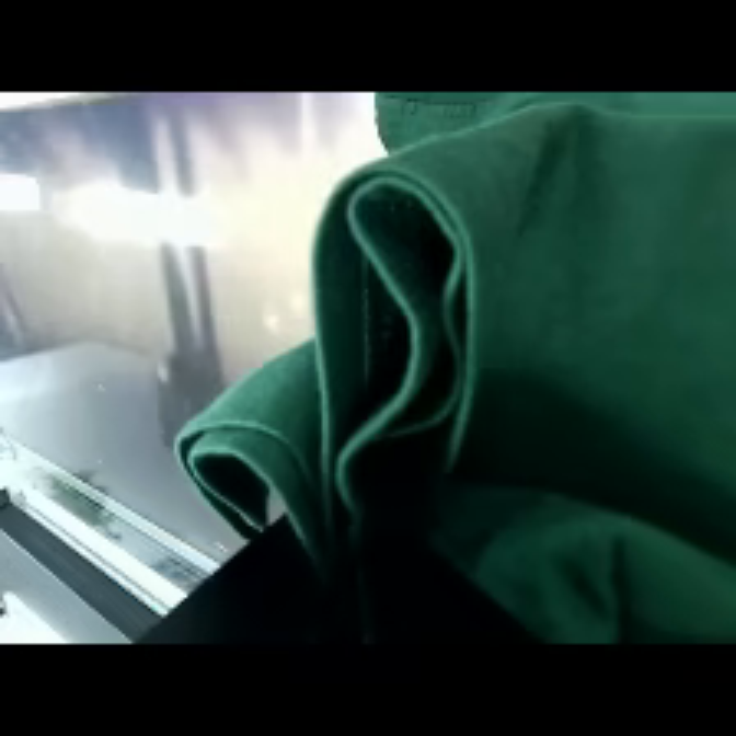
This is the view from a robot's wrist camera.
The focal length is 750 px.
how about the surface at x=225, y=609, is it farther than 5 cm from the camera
yep
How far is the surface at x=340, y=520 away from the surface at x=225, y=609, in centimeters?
3.2 cm
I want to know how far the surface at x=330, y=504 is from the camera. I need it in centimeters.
13.0 cm
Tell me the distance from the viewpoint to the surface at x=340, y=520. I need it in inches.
5.3 in
